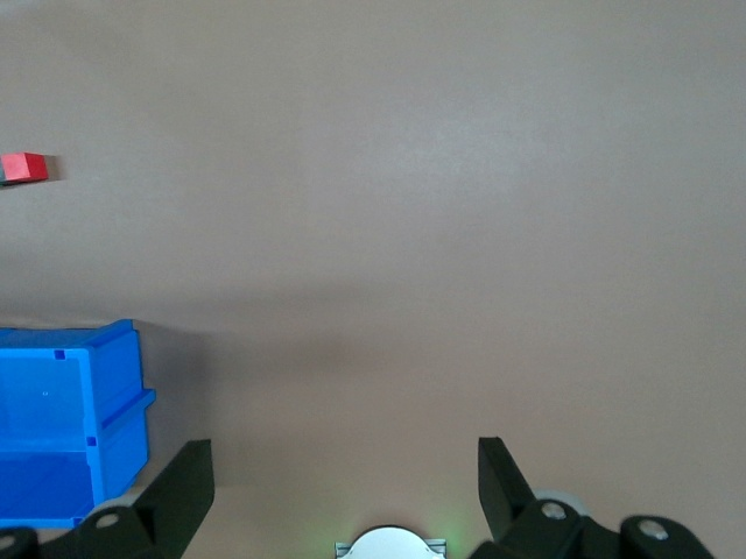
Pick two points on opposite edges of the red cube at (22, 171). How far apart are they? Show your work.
Real size ≈ 3.9 cm
Edge pixels: (21, 153), (24, 182)
Apparent size = √((24 - 21)² + (182 - 153)²) = 29 px
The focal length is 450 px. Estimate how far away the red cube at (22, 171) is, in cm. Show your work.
Depth = focal length · real size / apparent size = 450 · 3.9 / 29 = 60.5 cm
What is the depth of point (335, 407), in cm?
71.8
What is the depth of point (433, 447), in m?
0.72
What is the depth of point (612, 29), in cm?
61.2
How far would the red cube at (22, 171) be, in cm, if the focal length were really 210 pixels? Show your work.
Depth = focal length · real size / apparent size = 210 · 3.9 / 29 = 28.2 cm
